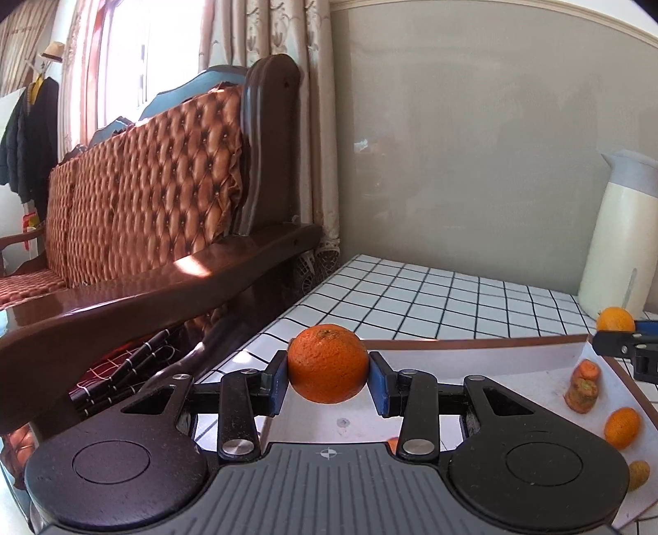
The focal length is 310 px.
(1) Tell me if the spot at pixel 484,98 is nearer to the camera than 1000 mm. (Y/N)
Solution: Y
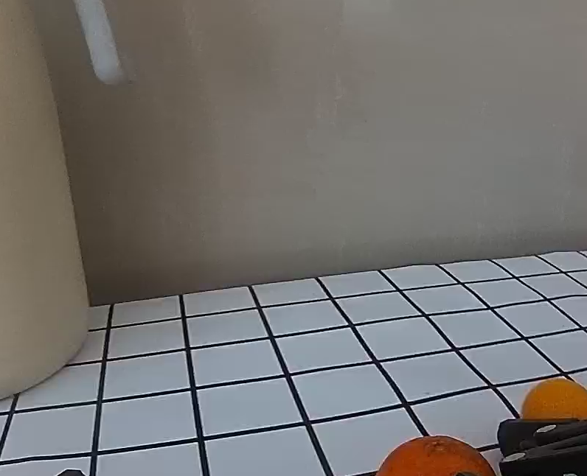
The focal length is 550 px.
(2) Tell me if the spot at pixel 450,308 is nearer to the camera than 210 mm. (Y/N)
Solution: N
